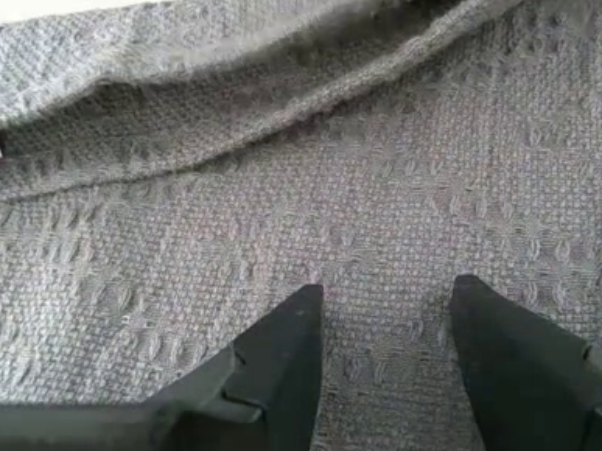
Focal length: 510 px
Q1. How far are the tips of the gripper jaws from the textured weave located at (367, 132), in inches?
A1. 1.9

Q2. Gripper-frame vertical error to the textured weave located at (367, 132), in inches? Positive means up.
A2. 1.3

